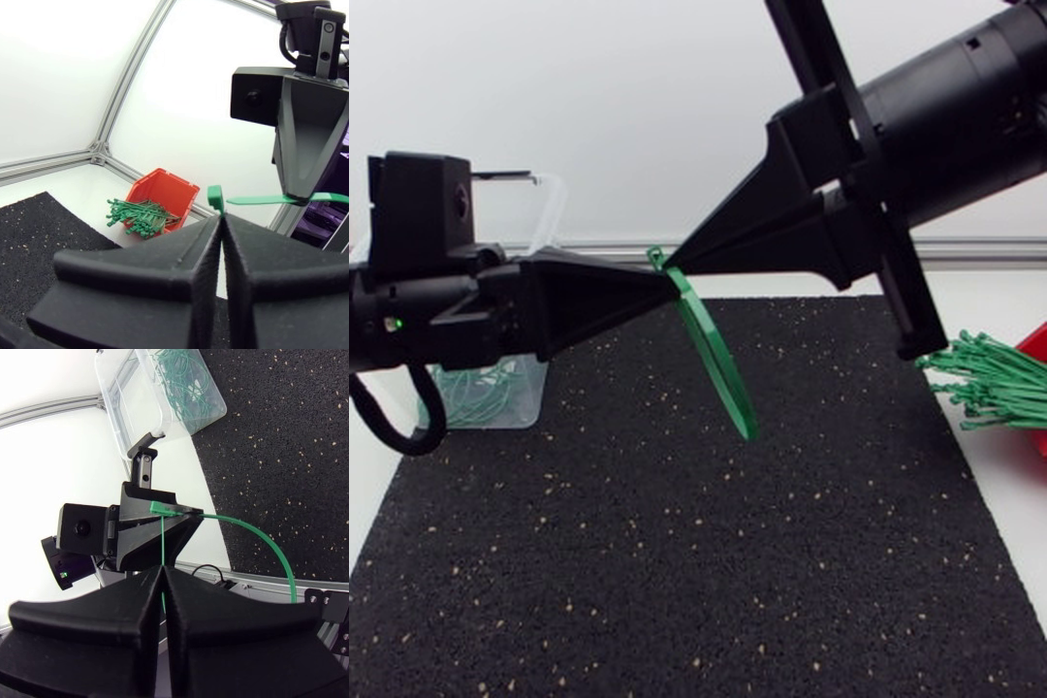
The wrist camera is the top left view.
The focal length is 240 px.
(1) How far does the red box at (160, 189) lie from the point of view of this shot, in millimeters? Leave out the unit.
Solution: 747
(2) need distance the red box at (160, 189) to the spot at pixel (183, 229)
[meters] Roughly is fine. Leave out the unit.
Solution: 0.67
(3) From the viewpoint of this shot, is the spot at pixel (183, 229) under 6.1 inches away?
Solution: yes
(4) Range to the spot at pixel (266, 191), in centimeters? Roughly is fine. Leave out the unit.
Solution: 77
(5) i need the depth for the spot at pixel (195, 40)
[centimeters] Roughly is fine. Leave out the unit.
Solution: 74
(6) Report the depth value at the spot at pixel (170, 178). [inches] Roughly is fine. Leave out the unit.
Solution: 29
